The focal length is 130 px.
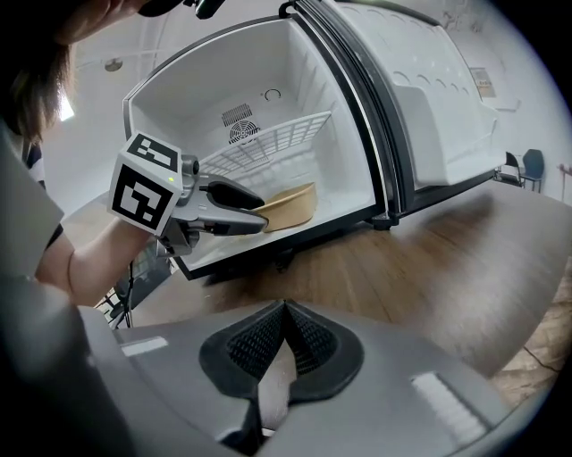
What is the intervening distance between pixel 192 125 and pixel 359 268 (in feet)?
1.846

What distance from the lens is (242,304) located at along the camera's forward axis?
0.559ft

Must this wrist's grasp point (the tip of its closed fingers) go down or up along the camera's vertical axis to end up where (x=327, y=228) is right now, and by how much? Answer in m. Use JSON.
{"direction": "up", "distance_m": 0.055}

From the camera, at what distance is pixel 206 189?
16.7 cm

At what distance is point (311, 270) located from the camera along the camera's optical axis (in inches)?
7.49

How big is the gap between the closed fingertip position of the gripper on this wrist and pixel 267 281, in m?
0.104

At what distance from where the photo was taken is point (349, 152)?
208mm

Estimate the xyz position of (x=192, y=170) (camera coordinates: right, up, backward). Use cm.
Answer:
(-11.3, 7.0, -13.6)

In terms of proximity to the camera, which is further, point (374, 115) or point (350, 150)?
point (350, 150)

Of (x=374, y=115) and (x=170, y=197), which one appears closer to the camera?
(x=170, y=197)

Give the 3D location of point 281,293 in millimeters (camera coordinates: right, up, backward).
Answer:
(-6, -85, -169)

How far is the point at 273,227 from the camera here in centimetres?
22.7

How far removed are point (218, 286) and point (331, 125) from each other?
0.380 metres

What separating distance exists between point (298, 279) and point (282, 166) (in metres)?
0.329

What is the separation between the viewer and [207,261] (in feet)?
0.767

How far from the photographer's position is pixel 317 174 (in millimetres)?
387

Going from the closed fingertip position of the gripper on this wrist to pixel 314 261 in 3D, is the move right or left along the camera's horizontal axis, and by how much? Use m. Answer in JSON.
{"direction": "right", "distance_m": 0.050}

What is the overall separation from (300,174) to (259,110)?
0.237 m

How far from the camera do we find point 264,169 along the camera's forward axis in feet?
1.266

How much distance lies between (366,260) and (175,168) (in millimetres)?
247

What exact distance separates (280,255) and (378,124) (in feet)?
0.828

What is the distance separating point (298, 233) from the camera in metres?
0.219

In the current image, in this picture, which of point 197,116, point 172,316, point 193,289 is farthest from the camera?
point 197,116

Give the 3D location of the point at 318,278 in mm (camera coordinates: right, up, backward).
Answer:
(43, -65, -171)

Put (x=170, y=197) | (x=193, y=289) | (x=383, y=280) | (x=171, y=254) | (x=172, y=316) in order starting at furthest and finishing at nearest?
(x=193, y=289) → (x=172, y=316) → (x=171, y=254) → (x=383, y=280) → (x=170, y=197)

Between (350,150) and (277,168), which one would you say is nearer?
(350,150)

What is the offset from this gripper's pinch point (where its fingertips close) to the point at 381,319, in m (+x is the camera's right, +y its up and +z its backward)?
(0.089, -0.026, 0.017)
